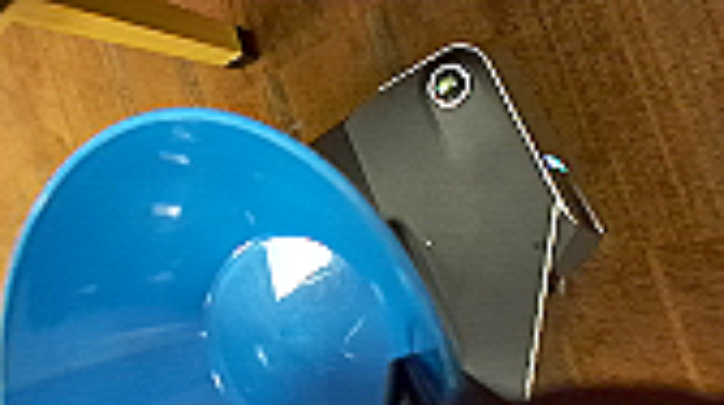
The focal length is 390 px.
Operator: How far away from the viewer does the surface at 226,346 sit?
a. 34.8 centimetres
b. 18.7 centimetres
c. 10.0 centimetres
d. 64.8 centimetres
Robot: b
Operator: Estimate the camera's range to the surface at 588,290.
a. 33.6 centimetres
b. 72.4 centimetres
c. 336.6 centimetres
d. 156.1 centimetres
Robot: b
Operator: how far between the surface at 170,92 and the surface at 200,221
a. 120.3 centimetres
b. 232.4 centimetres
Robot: a
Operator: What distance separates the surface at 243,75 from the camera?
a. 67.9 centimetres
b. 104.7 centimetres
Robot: b
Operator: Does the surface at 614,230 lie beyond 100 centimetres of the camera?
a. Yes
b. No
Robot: b
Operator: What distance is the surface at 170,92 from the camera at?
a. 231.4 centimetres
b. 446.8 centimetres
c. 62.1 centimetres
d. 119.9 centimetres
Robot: d
